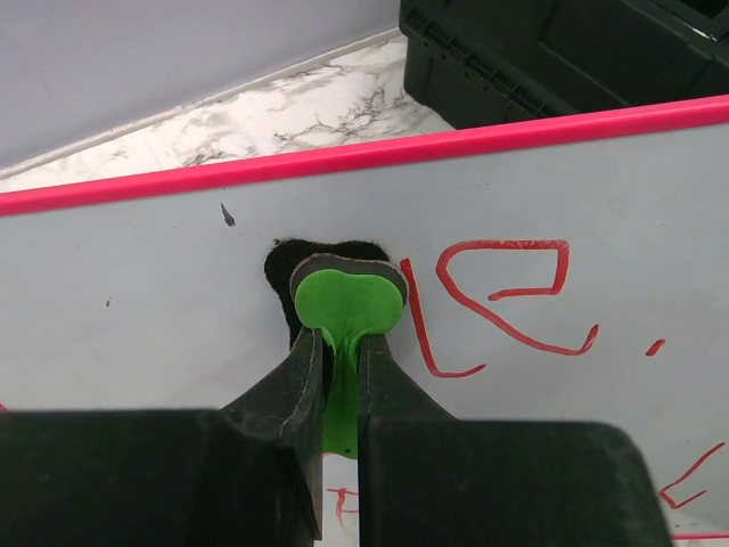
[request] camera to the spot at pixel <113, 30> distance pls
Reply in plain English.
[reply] Roughly 0.424 m from the viewpoint.
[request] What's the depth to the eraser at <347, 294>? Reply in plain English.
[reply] Depth: 0.130 m.
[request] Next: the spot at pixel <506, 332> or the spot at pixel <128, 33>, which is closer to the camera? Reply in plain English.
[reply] Going with the spot at pixel <506, 332>.
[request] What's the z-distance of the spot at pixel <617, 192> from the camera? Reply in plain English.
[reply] It's 0.121 m away.
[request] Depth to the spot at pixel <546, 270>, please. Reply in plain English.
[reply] About 0.141 m.
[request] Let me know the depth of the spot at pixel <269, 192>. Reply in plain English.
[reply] I'd say 0.123 m.
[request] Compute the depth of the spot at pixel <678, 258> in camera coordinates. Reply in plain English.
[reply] Somewhere near 0.137 m.
